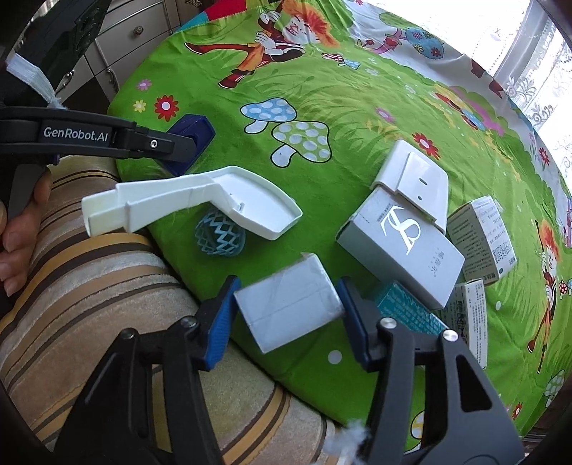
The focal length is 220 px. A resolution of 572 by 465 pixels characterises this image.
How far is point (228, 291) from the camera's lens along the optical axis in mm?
100

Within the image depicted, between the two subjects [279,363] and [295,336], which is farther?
[279,363]

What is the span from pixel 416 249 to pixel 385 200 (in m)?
0.04

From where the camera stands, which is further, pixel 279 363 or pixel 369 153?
pixel 369 153

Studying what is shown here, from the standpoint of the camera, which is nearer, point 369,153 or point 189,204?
point 189,204

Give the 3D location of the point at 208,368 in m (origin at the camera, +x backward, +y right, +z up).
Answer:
(-0.059, -0.028, -0.050)

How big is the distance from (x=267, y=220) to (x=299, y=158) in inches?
2.81

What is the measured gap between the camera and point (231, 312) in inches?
3.81

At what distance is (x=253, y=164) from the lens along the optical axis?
171 millimetres

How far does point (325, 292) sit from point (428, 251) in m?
0.07

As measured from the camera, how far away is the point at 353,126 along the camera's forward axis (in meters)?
0.20

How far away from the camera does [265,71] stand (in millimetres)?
234

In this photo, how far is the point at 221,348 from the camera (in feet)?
0.25

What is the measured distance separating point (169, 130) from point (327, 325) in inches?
7.21

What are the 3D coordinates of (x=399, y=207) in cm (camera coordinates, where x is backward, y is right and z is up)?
(-12.5, 6.8, 0.9)

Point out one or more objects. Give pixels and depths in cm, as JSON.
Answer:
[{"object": "white plastic holder", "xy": [418, 179], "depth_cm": 13.5}, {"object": "teal lattice ball", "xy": [219, 234], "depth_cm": 12.2}, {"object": "grey box", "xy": [400, 250], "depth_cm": 11.5}, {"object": "green cartoon cloth", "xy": [357, 118], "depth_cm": 20.4}, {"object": "small white carton", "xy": [286, 303], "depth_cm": 9.6}, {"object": "white plastic scoop", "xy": [214, 201], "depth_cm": 10.1}]

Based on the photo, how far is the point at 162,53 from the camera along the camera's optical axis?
18.7 cm

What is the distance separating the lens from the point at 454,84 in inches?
11.53
